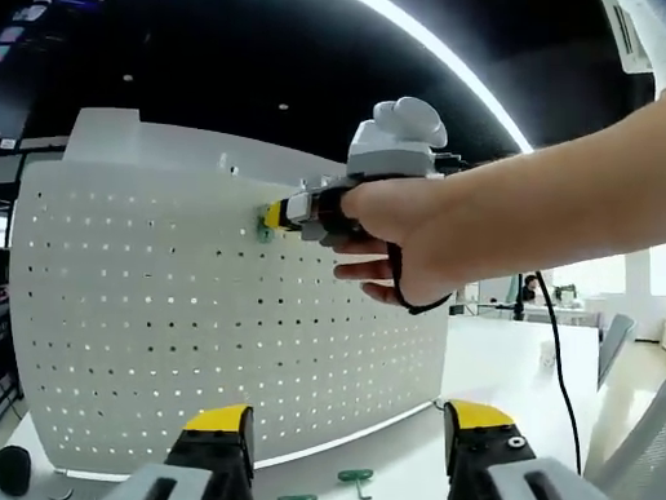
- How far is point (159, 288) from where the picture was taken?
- 23.8 centimetres
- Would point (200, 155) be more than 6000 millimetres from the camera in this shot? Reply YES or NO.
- NO
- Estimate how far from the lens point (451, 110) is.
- 251.7 centimetres
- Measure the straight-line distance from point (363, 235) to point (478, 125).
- 334.1 centimetres
